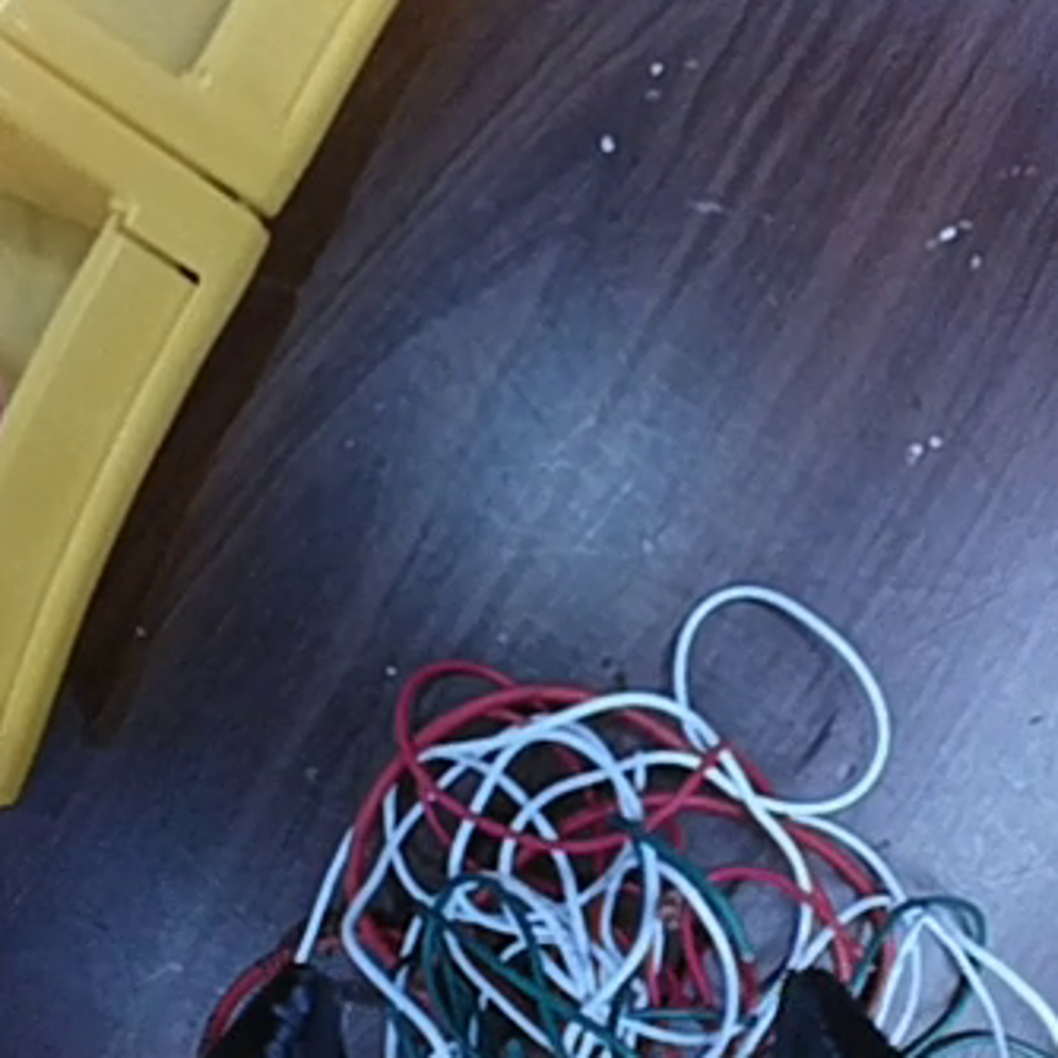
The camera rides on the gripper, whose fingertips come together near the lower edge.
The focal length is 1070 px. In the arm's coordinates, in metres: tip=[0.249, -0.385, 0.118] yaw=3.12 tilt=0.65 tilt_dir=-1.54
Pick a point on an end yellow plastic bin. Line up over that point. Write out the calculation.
End yellow plastic bin: pixel (106, 264)
Where the gripper would land: (570, 892)
Gap right in the image ≈ -0.078 m
Gap up in the image ≈ 0.103 m
Image right, in the arm's axes = (cos(yaw), sin(yaw)) = (cos(3.12), sin(3.12)) = (-1.000, 0.022)
Image up, in the arm's axes = (-sin(yaw), cos(yaw)) = (-0.022, -1.000)
Move = gap right · image right + gap up · image up = -0.078 · (-1.000, 0.022) + 0.103 · (-0.022, -1.000) = (0.076, -0.105) m
New position = tip + move = (0.249, -0.385) + (0.076, -0.105) = (0.325, -0.490) m
Distance to move = √(0.076² + (-0.105)²) = 0.130 m
Already lined up (within 0.02 m)? 0.130 ≥ 0.02, so no
